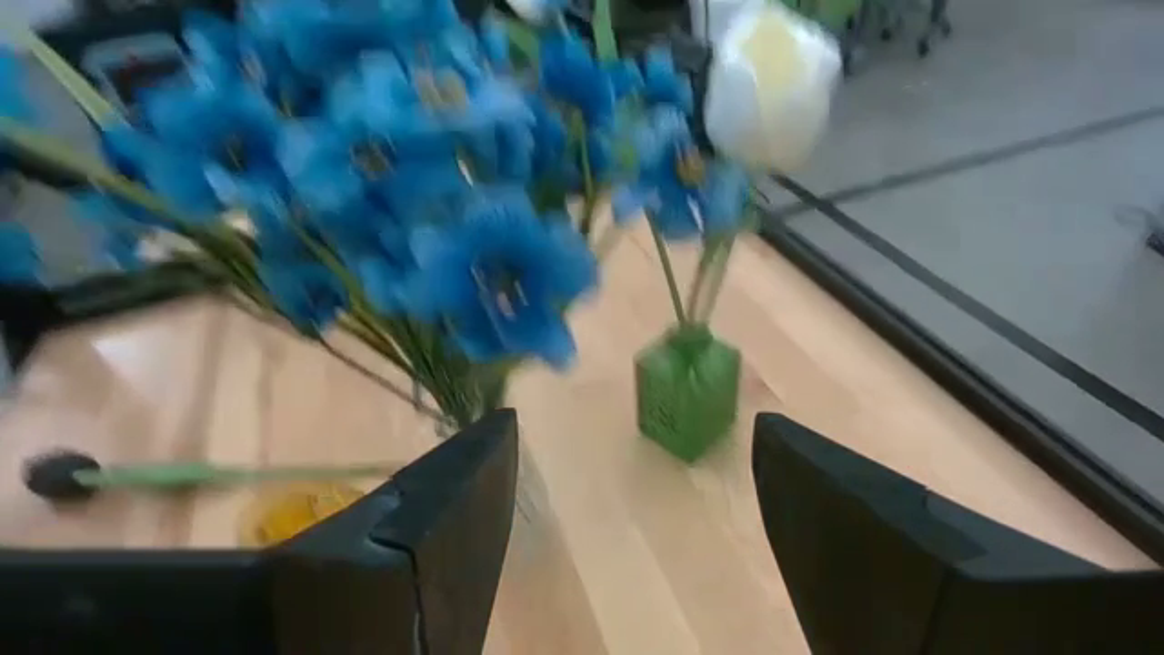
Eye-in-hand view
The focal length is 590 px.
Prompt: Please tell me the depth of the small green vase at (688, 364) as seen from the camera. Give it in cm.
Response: ~36.8cm.

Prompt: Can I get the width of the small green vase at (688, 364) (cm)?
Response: ~6.7cm.

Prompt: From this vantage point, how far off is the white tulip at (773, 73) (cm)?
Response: ~13.9cm.

